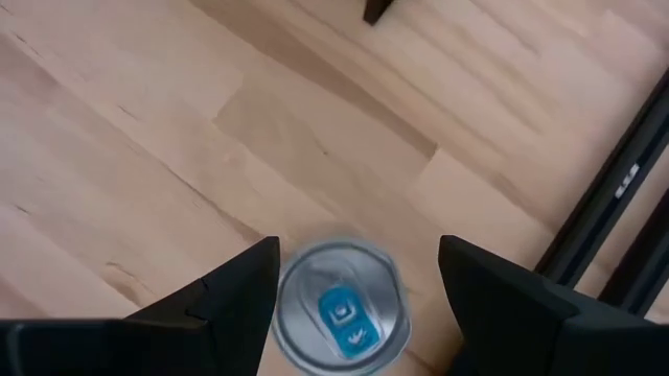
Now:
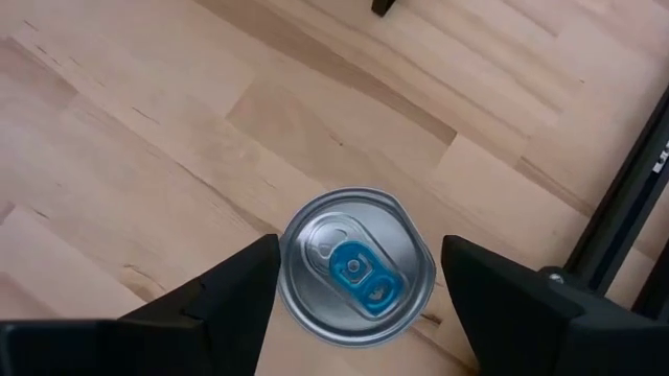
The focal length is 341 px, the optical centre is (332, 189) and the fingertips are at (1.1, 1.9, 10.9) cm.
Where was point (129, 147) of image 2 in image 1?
[113, 145]
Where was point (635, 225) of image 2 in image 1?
[594, 243]
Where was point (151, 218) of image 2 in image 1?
[135, 218]
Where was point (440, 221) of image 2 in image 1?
[417, 234]
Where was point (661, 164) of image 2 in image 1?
[623, 189]
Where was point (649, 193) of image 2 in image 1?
[610, 215]
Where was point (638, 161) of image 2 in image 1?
[603, 183]
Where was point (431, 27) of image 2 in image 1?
[419, 39]
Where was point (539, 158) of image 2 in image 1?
[515, 176]
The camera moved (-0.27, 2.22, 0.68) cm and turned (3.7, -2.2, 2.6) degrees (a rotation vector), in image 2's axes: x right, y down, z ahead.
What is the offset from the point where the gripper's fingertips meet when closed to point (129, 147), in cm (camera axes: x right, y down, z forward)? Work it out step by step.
Match in image 1: (113, 145)
Lens distortion: small
Without the rotation = (113, 145) rotated by (-3.7, 2.2, -2.6) degrees = (131, 177)
Disparity in y = 177 - 147 = 30 px
Pixels from centre = 177 - 189 = -12 px
Depth = (focal length * move down - pixels from centre * move ahead) / disparity = (341 * 2.22 - (-12) * 0.68) / 30 = (757.02 - (-8.16)) / 30 = 765.18 / 30 = 25.5 cm
Right of the camera = (x - centre x) * depth / focal length = (129 - 332) * 25.5 / 341 = -15.2 cm
Down from the camera = (y - centre y) * depth / focal length = (147 - 189) * 25.5 / 341 = -3.1 cm
Offset = (right, down, depth) - fingertips = (-15.2, -3.1, 25.5) - (1.1, 1.9, 10.9) = (-16.3, -5.0, 14.6) cm
Between the fingers? no
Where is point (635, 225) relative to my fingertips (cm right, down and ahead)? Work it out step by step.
Match in image 1: (594, 243)
Lens distortion: small
Without the rotation = (594, 243) rotated by (-3.7, 2.2, -2.6) degrees = (622, 255)
Disparity in y = 255 - 225 = 30 px
Pixels from centre = 255 - 189 = 66 px
Depth = (focal length * move down - pixels from centre * move ahead) / disparity = (341 * 2.22 - 66 * 0.68) / 30 = (757.02 - 44.88) / 30 = 712.14 / 30 = 23.7 cm
Right of the camera: about 21.3 cm
Down from the camera: about 2.5 cm
Offset = (right, down, depth) - fingertips = (21.3, 2.5, 23.7) - (1.1, 1.9, 10.9) = (20.2, 0.6, 12.8) cm
Between the fingers? no
